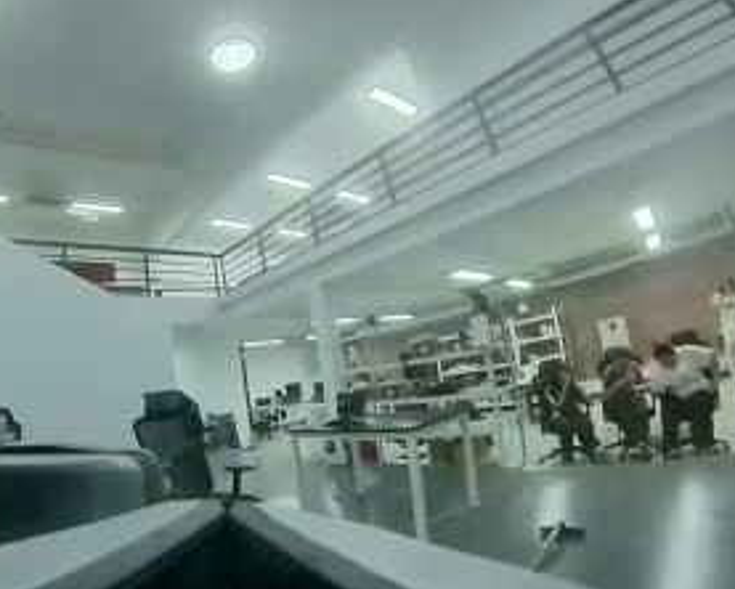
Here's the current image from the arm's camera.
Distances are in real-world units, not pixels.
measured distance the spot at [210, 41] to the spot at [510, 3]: 3.53 meters
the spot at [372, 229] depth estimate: 4.65 meters
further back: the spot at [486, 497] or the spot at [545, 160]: the spot at [545, 160]
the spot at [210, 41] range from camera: 4.25 meters
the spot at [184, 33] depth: 3.99 meters
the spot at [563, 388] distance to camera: 4.58 meters
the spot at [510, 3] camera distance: 3.92 meters
